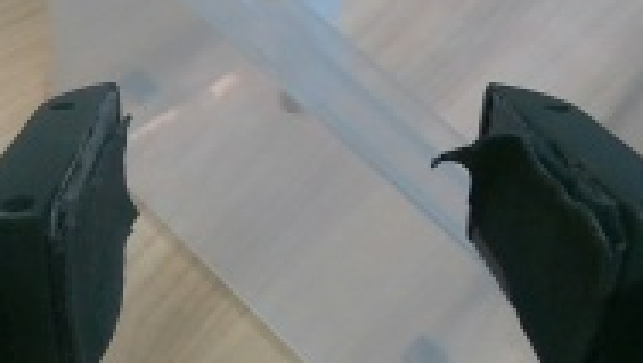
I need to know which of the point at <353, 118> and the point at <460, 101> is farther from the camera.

the point at <460, 101>

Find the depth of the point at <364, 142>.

0.131 meters

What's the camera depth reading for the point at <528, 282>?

0.097 meters

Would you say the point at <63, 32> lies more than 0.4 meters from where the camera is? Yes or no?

no

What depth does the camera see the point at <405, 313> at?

0.167 meters

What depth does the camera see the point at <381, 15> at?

0.284 meters

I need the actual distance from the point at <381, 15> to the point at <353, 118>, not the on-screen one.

0.164 meters

